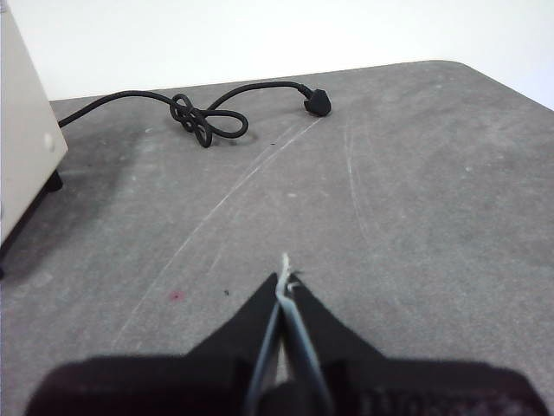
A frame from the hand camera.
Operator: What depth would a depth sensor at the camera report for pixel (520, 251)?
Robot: 29.5 centimetres
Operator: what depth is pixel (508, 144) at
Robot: 43.3 centimetres
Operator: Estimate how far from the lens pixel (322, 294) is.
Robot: 27.4 centimetres
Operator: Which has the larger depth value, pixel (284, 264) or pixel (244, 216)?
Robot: pixel (244, 216)
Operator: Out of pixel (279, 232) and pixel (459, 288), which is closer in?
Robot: pixel (459, 288)
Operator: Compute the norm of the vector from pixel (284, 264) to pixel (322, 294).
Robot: 4.1 centimetres
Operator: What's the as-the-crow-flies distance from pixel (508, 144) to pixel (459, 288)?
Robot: 24.2 centimetres
